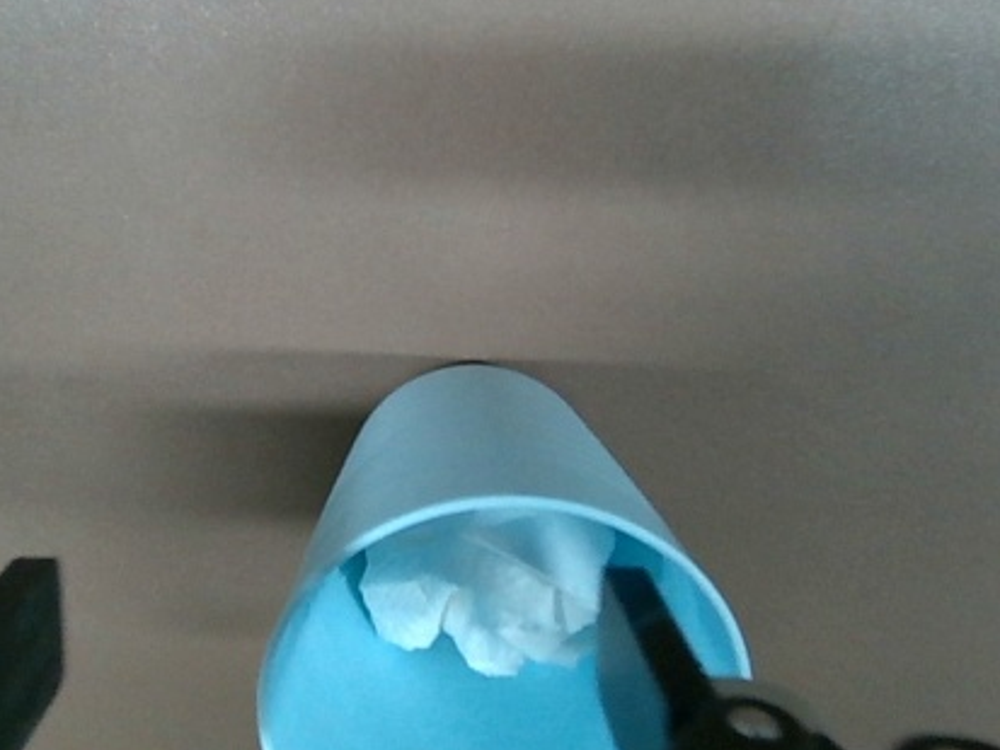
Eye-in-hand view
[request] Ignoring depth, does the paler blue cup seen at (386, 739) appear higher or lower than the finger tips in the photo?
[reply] Lower.
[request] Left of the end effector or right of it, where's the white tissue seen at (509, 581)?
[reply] Right.
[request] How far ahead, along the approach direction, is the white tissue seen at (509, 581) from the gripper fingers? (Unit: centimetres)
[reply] Roughly 2.5cm.
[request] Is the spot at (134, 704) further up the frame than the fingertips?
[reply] No.
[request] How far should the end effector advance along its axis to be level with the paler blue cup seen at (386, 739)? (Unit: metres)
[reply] Roughly 0.009m.
